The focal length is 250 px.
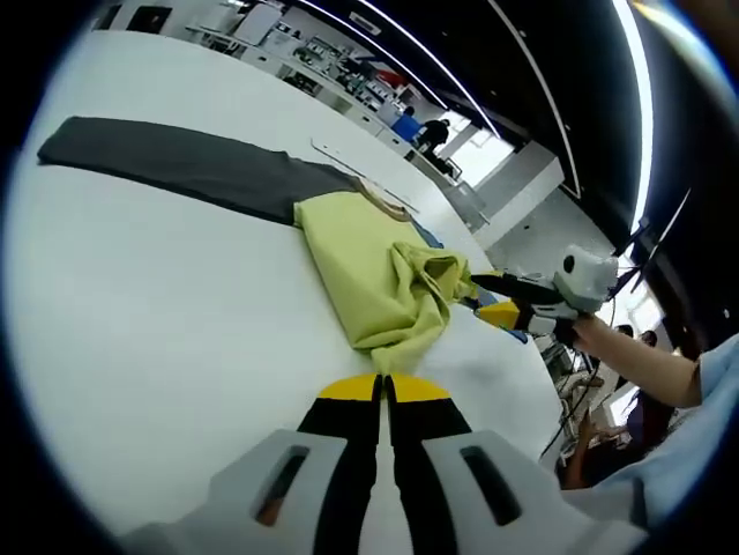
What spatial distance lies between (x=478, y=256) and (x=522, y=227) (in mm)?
4856

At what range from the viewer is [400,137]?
2.213 metres

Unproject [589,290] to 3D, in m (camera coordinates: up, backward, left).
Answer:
(-0.022, -0.201, -0.237)

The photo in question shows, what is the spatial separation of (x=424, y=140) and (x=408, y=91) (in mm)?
2896

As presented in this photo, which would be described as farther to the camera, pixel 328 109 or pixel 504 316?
pixel 328 109

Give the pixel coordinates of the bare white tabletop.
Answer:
[150,301]

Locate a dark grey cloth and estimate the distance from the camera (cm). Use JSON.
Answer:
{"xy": [185, 162], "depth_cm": 15.0}

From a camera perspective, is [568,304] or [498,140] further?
[498,140]

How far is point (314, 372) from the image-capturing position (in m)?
0.135

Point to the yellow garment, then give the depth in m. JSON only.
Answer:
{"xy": [375, 272], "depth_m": 0.224}

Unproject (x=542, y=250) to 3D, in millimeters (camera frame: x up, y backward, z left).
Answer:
(439, -4201, -3301)

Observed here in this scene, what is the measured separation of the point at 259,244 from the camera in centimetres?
16.8

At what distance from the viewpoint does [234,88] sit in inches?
13.03

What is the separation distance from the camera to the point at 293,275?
0.174 m

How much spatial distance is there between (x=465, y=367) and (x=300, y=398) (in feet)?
0.678

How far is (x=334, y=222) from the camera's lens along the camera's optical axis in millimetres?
237

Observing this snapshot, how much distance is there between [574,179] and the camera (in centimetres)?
325.5

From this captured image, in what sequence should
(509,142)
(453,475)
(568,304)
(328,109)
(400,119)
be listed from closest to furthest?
(453,475), (568,304), (328,109), (400,119), (509,142)

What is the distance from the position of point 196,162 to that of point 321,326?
0.626ft

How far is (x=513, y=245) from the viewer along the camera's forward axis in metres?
4.686
